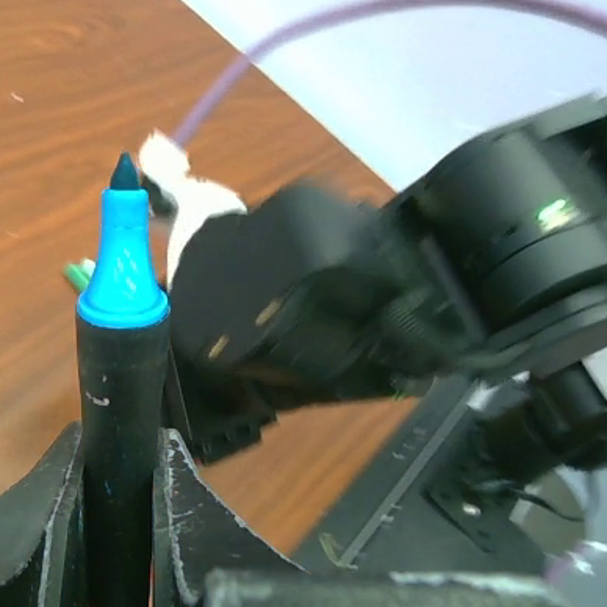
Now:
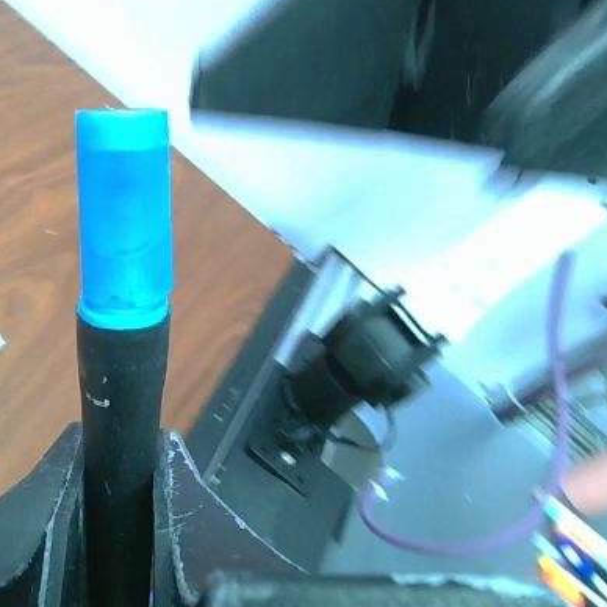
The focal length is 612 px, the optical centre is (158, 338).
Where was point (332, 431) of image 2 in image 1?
[527, 489]
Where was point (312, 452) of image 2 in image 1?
[499, 508]
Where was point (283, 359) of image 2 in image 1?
[478, 403]
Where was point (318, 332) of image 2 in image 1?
[524, 379]
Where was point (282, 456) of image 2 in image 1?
[464, 506]
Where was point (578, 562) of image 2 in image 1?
out of view
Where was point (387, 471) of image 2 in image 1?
[593, 544]
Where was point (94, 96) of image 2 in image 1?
[303, 126]
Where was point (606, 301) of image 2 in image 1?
out of view
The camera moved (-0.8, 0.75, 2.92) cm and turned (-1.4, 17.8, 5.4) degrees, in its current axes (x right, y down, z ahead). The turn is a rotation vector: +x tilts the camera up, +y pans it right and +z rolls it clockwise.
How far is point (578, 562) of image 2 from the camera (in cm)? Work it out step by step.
In image 1: out of view, so can't triangulate
Depth by eye ~ 65.5 cm
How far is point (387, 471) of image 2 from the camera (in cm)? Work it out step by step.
In image 1: (593, 544)
Lens distortion: too large to triangulate
Depth by eye ~ 59.9 cm
